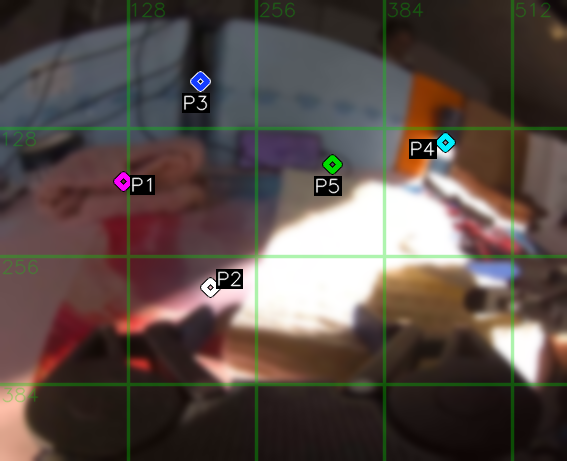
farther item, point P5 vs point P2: Point P5
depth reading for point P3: 19 in
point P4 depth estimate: 22 in
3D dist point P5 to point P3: 14 in
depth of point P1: 8 in
